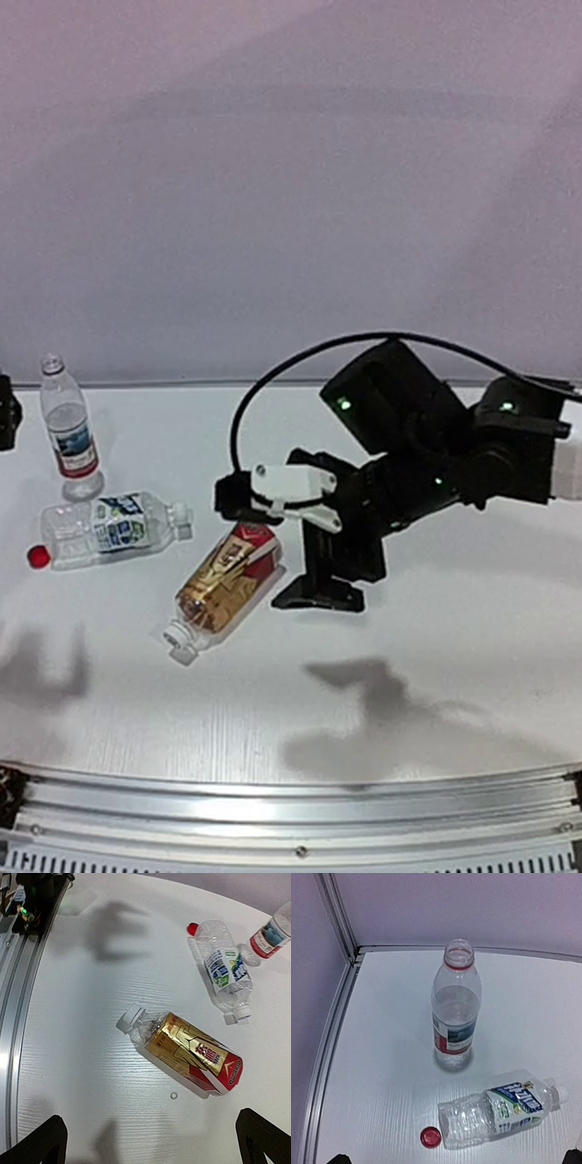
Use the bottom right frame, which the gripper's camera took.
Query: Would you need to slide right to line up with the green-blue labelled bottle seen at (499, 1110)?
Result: Yep
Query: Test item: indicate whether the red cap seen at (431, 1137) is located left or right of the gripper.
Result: Left
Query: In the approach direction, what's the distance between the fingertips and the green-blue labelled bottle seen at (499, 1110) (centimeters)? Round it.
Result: 18 centimeters
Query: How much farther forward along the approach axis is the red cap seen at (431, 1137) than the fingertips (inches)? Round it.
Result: 8 inches
